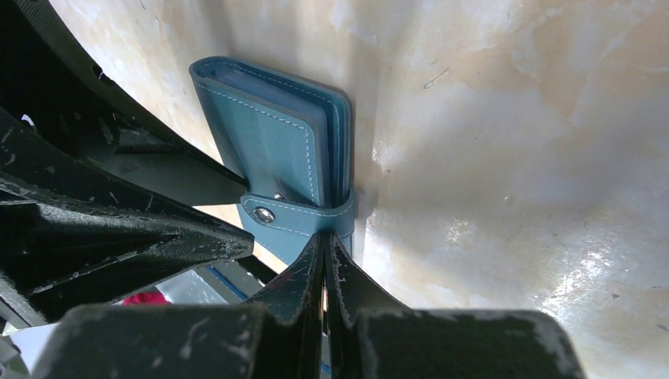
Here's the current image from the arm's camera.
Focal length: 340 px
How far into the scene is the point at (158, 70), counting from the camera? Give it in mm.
204mm.

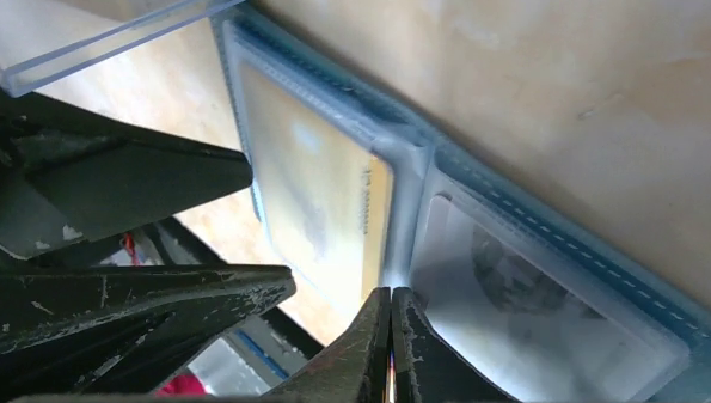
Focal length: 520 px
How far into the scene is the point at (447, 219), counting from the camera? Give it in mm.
114mm.

